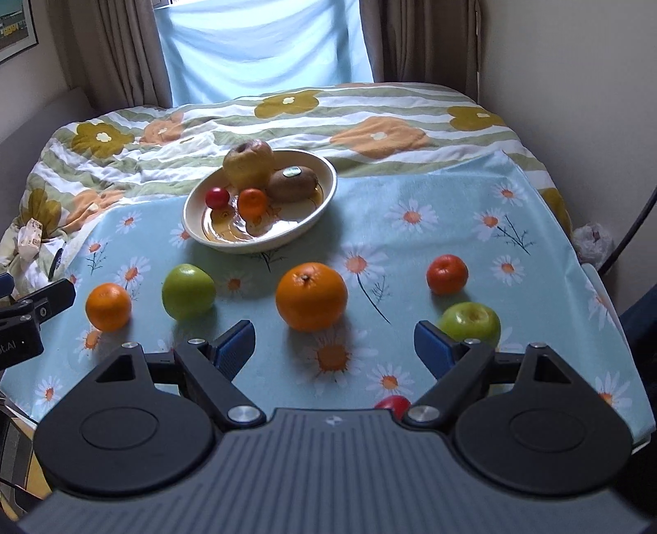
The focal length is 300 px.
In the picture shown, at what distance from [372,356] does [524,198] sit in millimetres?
299

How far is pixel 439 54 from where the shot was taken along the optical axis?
1196 mm

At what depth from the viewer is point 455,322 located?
0.209 meters

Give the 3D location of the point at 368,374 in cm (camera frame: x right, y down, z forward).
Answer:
(2.9, 9.8, 23.1)

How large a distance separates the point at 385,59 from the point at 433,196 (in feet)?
4.181

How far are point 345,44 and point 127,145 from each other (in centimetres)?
117.8

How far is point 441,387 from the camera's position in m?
0.067

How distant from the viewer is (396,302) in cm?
27.6

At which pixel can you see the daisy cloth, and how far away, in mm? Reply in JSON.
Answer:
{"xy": [411, 230], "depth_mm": 337}

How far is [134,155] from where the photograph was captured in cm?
100.6

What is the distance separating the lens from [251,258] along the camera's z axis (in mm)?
331

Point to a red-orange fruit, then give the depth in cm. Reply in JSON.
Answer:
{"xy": [446, 274], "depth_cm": 25.7}

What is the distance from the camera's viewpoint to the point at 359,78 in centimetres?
146.8

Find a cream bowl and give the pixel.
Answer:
(325, 193)

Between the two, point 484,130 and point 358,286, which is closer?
point 358,286

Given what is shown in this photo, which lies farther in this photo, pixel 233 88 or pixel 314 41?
pixel 233 88

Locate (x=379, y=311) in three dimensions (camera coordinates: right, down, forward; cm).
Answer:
(4.3, 5.4, 27.1)

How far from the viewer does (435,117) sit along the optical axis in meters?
0.946

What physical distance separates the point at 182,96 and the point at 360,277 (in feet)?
5.708

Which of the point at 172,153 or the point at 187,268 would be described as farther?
the point at 172,153

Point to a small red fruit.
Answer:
(392, 403)

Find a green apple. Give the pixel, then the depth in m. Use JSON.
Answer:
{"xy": [188, 292], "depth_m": 0.255}
